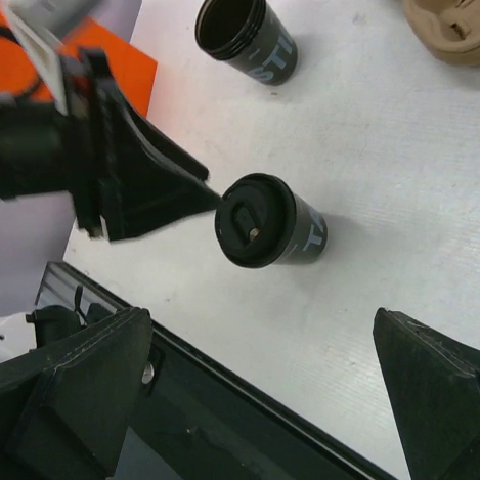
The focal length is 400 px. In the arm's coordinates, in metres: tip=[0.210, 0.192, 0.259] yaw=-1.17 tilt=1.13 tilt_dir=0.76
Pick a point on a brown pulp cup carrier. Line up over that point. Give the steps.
Brown pulp cup carrier: pixel (456, 43)
Where the gripper would land: (432, 300)
Gap right in the picture ≈ 0.044 m
Gap up in the picture ≈ 0.205 m
Picture right, in the arm's axes = (cos(yaw), sin(yaw)) = (cos(-1.17), sin(-1.17)) = (0.390, -0.921)
Picture up, in the arm's axes = (-sin(yaw), cos(yaw)) = (0.921, 0.390)
Move = gap right × picture right + gap up × picture up = 0.044 × (0.390, -0.921) + 0.205 × (0.921, 0.390) = (0.206, 0.039) m
Goal = tip + move = (0.210, 0.192) + (0.206, 0.039) = (0.416, 0.231) m
Distance to move = √(0.206² + 0.039²) = 0.210 m
Lined up to begin with (within 0.02 m)? 0.210 ≥ 0.02, so no
